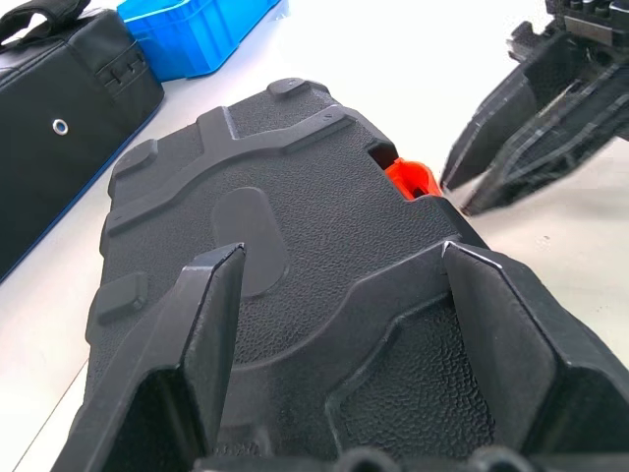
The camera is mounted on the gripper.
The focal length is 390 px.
whats closer to the camera the point at (195, 412) or the point at (599, 141)
=> the point at (195, 412)
Could you estimate how far the point at (446, 246) is from the camera?
=> 10.4 centimeters
farther from camera: the point at (494, 145) than the point at (375, 439)?
=> yes
Checking: how far is the point at (558, 121) from my camera right now?
=> 13.0 centimeters
What's the range from the camera to the point at (576, 85)?
=> 14.8 centimeters
